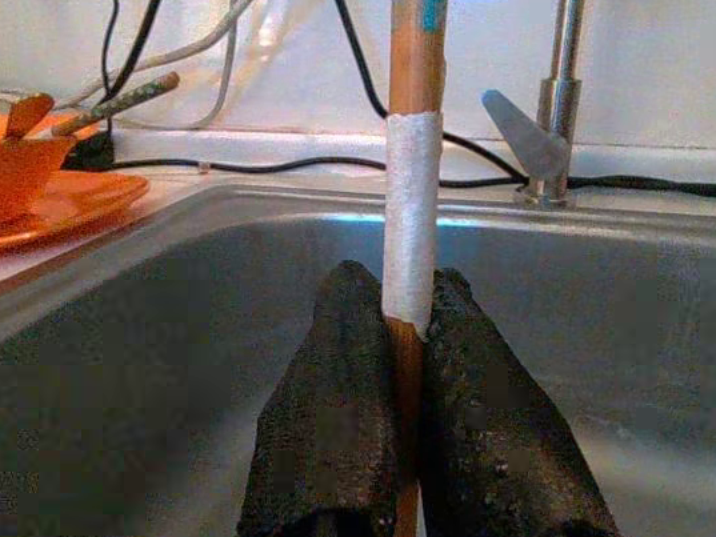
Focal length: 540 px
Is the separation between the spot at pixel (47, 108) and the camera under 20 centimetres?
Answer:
No
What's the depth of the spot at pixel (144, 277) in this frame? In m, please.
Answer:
0.309 metres
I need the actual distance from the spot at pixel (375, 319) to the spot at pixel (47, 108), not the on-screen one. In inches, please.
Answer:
10.6 inches
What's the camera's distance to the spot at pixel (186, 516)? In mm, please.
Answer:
332 millimetres
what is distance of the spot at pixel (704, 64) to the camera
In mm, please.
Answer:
380 millimetres
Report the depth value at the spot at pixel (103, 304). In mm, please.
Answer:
279 millimetres
